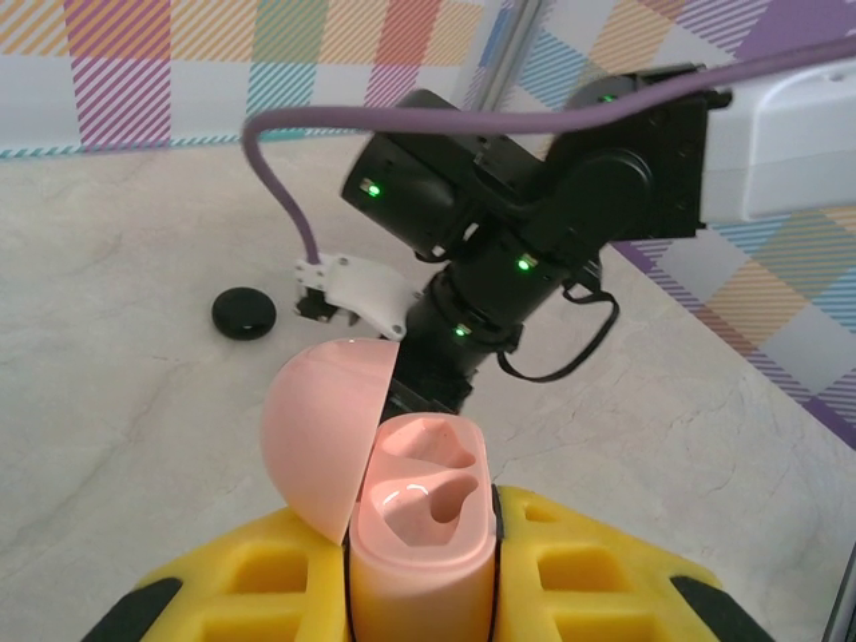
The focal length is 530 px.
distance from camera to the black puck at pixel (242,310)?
41.0 centimeters, roughly.
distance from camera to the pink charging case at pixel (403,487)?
7.8 centimeters, roughly.
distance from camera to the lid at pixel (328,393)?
7.1 centimeters, roughly.
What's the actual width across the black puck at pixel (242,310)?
That'd be about 4.8 centimeters.
